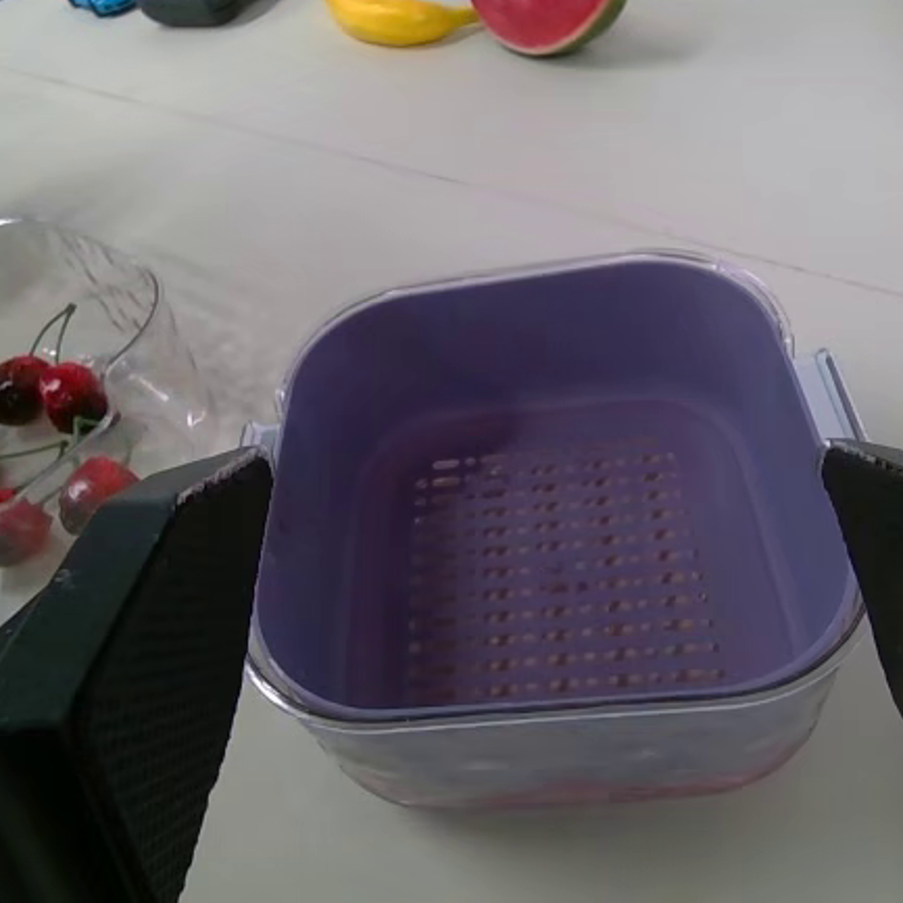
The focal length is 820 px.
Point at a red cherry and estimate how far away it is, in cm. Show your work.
Pixel: (103, 476)
Opposite edges: (60, 517), (118, 463)
Apparent span = √((118 - 60)² + (517 - 463)²) = 79 px
True span ≈ 3.1 cm
Depth = focal length · true span / apparent span = 820 · 3.1 / 79 = 32.2 cm
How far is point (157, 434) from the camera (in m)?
0.357
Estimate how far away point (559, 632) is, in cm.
25.0
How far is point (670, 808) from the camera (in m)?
0.218
